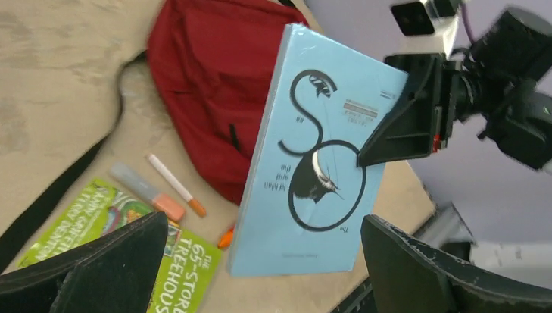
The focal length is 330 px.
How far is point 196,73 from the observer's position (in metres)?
0.538

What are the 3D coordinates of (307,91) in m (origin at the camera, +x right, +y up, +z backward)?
(0.026, 0.054, -0.274)

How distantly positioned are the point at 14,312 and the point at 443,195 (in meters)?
0.926

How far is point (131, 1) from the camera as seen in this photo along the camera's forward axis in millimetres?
602

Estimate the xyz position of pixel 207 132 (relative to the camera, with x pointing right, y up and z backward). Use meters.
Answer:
(-0.106, 0.038, -0.513)

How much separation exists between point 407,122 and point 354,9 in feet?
2.169

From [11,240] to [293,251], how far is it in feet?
1.038

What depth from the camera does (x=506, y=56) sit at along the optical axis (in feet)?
1.073

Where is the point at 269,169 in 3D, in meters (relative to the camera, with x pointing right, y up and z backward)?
(-0.006, -0.011, -0.276)

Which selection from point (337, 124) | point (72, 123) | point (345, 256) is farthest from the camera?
point (72, 123)

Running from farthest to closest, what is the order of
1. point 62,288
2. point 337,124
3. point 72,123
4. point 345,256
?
point 72,123 > point 345,256 > point 337,124 > point 62,288

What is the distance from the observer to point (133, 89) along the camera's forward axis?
0.525m

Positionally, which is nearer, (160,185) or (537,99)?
(537,99)

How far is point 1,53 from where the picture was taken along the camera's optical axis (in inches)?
17.57

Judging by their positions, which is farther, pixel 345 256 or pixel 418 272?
pixel 345 256

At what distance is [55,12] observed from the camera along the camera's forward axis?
0.514m

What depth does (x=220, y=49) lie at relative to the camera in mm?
569

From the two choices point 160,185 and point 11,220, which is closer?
point 11,220

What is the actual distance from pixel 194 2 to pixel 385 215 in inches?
22.27

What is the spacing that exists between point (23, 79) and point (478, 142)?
0.871 meters

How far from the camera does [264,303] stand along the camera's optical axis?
481 mm

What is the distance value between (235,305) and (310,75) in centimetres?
34.5

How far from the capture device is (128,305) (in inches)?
4.33
